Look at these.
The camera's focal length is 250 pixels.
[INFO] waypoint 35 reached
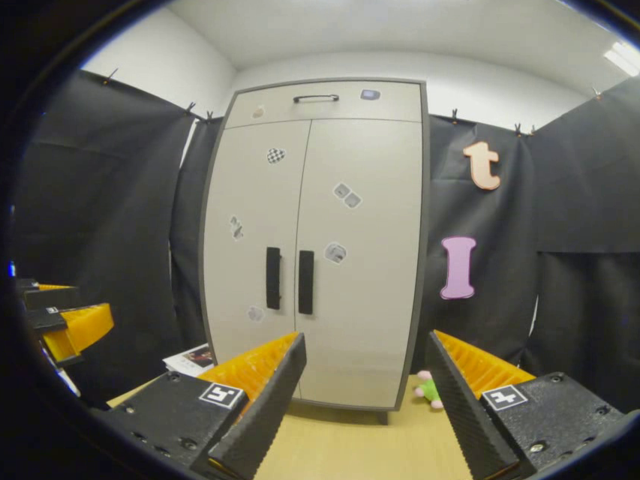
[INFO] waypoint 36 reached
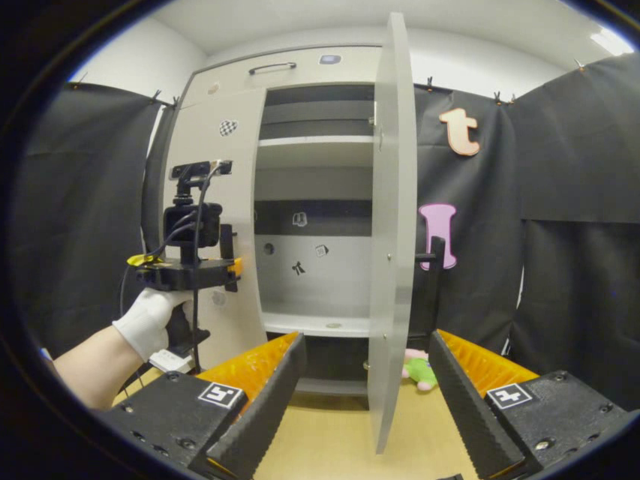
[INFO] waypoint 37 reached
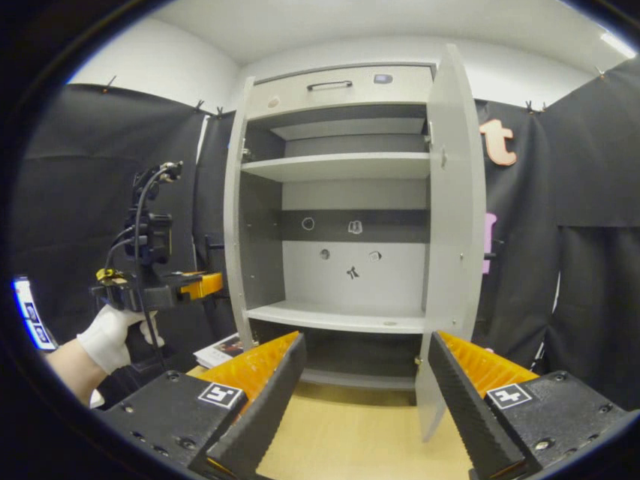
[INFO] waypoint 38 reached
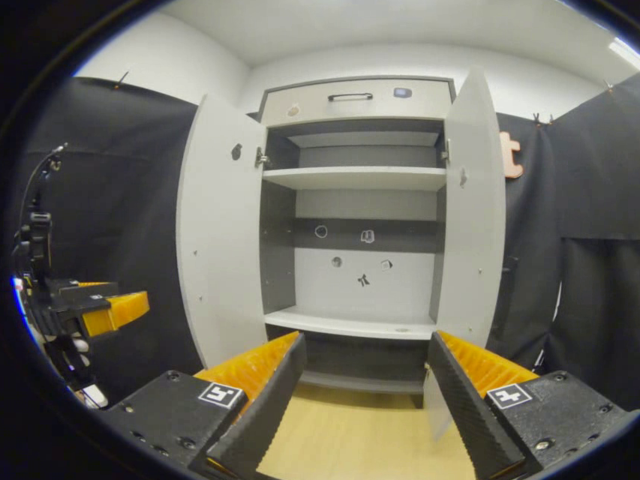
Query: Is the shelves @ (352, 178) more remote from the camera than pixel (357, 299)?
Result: no
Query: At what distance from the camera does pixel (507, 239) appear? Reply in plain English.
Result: Pixel (507, 239) appears at a camera distance of 34.3 in.
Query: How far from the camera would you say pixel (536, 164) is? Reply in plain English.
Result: Seen from the camera, pixel (536, 164) lies at a depth of 31.0 in.
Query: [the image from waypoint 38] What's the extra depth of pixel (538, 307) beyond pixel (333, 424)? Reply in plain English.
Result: The range offset of pixel (538, 307) beyond pixel (333, 424) is 9.6 in.
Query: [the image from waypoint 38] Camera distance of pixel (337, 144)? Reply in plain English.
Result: From the lens, pixel (337, 144) is about 31.1 in away.
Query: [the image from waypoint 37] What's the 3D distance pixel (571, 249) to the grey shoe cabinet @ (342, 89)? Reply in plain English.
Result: In the real scene, pixel (571, 249) and the grey shoe cabinet @ (342, 89) are separated by 47.3 in, point to point.
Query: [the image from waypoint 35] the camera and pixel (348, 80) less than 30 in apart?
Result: yes
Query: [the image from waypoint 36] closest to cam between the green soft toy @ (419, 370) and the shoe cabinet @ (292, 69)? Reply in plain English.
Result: When the green soft toy @ (419, 370) and the shoe cabinet @ (292, 69) are compared by distance to the camera, the closer is the shoe cabinet.
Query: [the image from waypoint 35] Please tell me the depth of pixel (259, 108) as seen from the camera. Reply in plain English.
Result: The range from the camera to pixel (259, 108) is 21.9 in.
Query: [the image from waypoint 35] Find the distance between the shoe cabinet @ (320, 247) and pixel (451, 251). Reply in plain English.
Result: Taking depth into account, the shoe cabinet @ (320, 247) and pixel (451, 251) are 28.7 in apart.
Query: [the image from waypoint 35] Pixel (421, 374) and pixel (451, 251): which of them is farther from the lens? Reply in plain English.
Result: Between pixel (421, 374) and pixel (451, 251), the more distant from the lens is pixel (451, 251).
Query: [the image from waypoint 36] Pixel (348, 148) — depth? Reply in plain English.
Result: The distance between the lens and pixel (348, 148) is 18.7 in.
